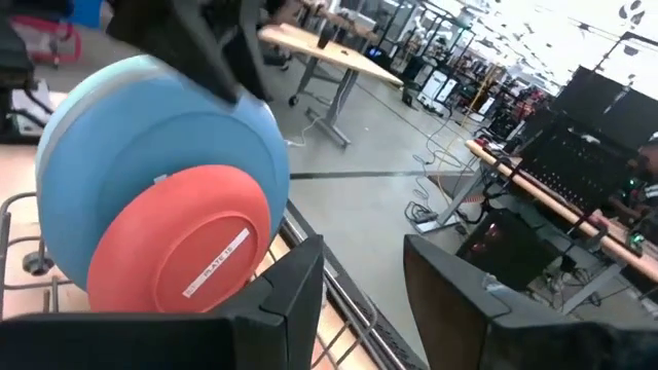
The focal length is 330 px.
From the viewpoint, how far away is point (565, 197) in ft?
6.357

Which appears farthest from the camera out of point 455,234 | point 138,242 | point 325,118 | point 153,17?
point 325,118

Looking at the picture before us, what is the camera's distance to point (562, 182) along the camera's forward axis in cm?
194.0

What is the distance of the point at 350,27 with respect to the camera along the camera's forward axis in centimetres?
335.3

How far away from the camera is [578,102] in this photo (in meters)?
3.241

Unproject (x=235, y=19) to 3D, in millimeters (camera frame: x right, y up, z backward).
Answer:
(-67, 118, -231)

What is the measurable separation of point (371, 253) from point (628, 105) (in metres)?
2.860

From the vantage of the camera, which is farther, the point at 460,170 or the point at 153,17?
the point at 460,170

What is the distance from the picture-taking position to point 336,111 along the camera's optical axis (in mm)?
3409

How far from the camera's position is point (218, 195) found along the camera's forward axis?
1.042 feet

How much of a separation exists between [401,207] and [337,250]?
1.021m

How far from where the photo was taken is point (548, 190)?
198.9cm

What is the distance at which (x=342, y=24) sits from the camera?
10.688 feet

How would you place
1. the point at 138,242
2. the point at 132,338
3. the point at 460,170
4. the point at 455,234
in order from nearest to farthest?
the point at 132,338 → the point at 138,242 → the point at 455,234 → the point at 460,170

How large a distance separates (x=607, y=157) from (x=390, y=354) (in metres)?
1.946

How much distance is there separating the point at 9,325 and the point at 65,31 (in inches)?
119.85

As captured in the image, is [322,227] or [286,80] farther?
[286,80]

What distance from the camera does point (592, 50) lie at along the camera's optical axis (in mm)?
4241

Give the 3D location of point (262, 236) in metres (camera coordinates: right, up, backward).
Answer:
(-0.079, -0.057, -0.385)

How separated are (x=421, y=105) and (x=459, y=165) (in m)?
1.756

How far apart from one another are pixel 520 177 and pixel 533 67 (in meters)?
3.560

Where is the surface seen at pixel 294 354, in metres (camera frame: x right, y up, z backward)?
(-0.007, -0.033, -0.065)

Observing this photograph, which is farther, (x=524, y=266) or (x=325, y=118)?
(x=325, y=118)
